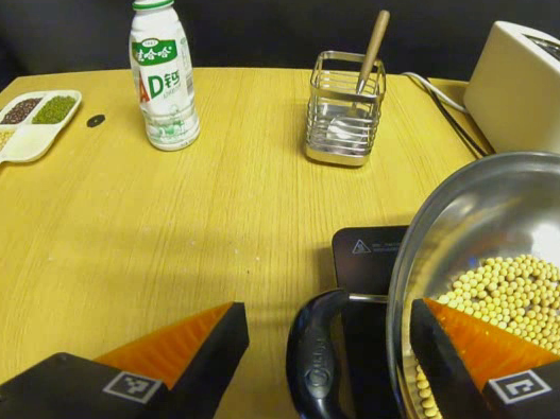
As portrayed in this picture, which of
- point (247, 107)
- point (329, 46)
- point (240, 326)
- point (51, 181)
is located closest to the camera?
point (240, 326)

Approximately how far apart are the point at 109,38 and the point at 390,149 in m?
0.55

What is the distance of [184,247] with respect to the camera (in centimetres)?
29.4

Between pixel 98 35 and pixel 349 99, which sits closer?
pixel 349 99

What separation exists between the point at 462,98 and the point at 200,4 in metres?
0.49

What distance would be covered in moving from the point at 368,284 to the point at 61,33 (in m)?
0.68

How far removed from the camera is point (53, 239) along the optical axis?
28.9 cm

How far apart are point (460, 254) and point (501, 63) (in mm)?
309

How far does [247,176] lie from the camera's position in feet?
1.16

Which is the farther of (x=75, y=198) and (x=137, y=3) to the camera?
(x=75, y=198)

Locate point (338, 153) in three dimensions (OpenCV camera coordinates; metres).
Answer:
(0.060, -0.065, 0.341)

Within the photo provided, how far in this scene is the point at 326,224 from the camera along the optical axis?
310 millimetres

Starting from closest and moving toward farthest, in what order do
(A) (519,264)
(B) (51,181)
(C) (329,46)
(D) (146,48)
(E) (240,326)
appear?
(E) (240,326)
(A) (519,264)
(D) (146,48)
(B) (51,181)
(C) (329,46)

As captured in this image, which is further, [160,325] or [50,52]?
[50,52]

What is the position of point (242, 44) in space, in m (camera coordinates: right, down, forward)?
(-0.079, -0.343, 0.560)

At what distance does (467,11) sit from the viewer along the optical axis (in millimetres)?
484

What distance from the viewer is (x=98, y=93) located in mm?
461

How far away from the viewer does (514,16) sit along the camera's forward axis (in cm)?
47.7

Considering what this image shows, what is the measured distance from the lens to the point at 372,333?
0.631ft

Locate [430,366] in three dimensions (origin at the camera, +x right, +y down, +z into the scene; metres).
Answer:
(0.053, 0.071, 0.109)

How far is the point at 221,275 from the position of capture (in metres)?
0.28

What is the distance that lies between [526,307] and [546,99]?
24.7cm

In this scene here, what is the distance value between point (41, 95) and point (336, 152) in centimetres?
47.3
